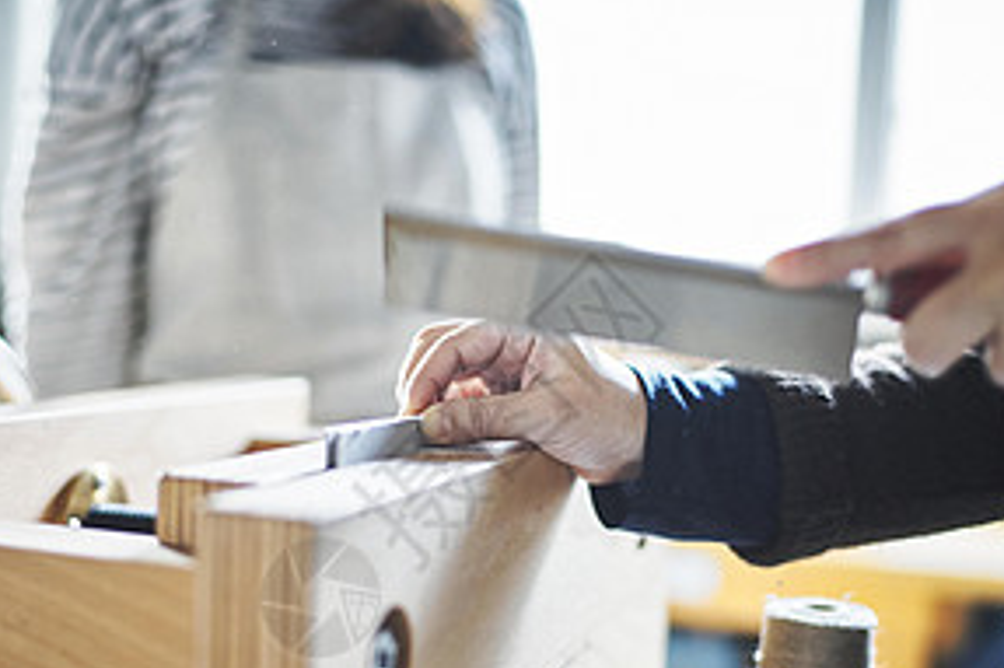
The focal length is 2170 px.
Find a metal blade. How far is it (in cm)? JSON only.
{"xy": [617, 295], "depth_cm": 83.3}
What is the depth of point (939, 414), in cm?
105.1
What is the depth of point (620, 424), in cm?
99.2
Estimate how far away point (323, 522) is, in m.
0.77
